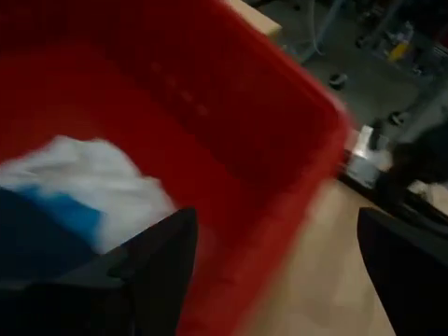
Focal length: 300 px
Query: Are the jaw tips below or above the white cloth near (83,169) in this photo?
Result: below
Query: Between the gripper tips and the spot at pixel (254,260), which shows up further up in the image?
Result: the gripper tips
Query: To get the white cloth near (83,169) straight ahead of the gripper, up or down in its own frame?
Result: down
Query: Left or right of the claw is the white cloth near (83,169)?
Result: left
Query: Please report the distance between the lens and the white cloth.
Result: 0.330 metres
